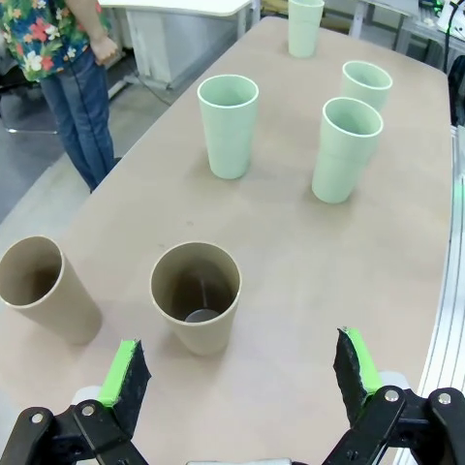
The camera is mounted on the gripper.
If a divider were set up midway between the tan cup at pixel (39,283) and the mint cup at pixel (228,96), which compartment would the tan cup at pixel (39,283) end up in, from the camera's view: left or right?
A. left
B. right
A
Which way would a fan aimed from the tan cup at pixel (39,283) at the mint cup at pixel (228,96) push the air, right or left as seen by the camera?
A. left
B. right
B
